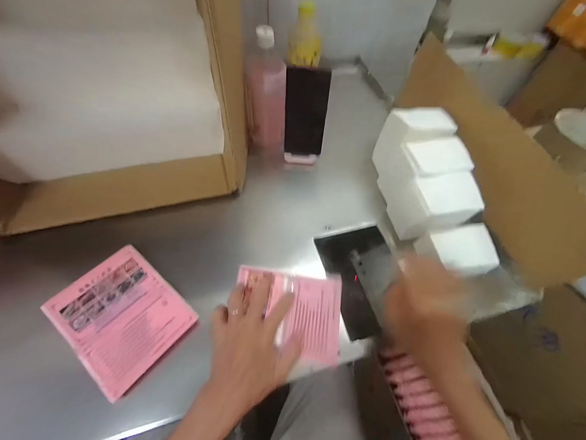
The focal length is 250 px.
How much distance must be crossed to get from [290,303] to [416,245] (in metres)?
0.23

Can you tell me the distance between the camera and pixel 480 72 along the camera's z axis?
2.771 ft

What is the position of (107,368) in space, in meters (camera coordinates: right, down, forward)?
(-0.228, 0.183, 0.310)

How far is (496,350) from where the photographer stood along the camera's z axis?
0.59 meters

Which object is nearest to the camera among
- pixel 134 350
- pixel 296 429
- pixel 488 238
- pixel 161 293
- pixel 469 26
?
pixel 134 350

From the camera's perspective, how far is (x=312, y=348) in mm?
348

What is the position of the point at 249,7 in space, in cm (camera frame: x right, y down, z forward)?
(-9.8, -47.4, 56.3)

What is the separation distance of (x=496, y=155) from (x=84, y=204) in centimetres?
70.0

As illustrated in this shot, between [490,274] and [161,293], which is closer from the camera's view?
[161,293]

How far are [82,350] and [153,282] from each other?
10.7 cm

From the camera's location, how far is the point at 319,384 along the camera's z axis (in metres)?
0.51

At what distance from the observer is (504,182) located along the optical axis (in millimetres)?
384

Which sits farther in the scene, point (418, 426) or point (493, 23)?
point (493, 23)

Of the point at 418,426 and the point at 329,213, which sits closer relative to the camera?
the point at 418,426

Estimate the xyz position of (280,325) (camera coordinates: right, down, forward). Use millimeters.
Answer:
(-18, 147, 350)

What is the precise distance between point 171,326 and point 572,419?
2.403 ft

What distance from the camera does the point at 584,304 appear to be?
0.41 metres

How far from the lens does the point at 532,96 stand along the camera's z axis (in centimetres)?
121.0

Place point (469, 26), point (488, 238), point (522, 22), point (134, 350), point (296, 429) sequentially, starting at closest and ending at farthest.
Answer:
point (134, 350)
point (488, 238)
point (296, 429)
point (522, 22)
point (469, 26)

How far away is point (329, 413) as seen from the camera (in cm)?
47.1

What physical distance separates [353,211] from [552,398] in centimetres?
53.2

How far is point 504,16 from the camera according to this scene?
42.73 inches

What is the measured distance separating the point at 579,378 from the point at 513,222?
1.079ft
